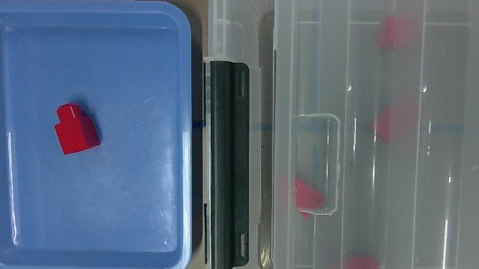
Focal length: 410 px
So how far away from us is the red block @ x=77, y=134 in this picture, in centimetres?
Roughly 48.7 centimetres.
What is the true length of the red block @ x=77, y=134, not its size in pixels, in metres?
0.058 metres.
